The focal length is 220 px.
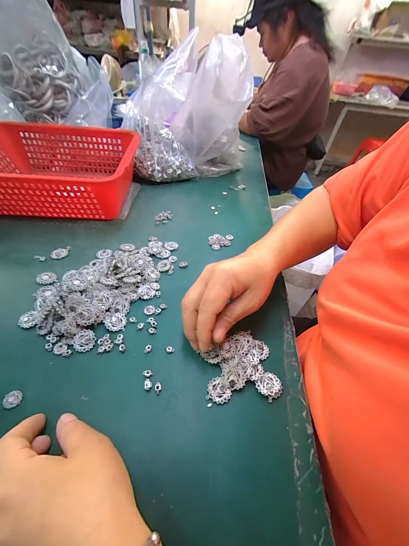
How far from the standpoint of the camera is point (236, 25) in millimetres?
764

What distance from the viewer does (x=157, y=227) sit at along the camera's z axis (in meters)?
0.415

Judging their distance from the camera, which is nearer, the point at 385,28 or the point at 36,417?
the point at 36,417

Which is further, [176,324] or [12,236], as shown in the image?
[12,236]

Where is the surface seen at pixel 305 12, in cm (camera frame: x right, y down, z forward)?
(32.6, -84.2, 70.9)

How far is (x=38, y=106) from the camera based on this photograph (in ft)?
1.705

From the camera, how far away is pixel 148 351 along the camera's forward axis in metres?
0.242

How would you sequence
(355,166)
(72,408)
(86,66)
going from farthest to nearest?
(86,66) > (355,166) > (72,408)

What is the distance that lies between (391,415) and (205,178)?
58.3 cm

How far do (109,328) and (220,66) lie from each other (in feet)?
1.600

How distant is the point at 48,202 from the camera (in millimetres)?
380

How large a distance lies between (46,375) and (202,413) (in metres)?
0.160

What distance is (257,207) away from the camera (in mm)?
486

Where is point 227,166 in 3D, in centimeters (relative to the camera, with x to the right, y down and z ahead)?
(6.3, -29.1, 60.1)

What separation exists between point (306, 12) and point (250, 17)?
18.3 centimetres

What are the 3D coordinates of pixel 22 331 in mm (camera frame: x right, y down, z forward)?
(-207, 67, 250)

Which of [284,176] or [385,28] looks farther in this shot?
[385,28]

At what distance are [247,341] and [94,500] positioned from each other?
17.3cm

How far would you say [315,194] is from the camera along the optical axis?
1.035 ft

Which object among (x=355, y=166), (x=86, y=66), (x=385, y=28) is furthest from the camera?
(x=385, y=28)

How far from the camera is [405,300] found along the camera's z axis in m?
0.158

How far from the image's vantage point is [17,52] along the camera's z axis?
50.4cm

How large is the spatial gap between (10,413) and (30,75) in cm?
66.7
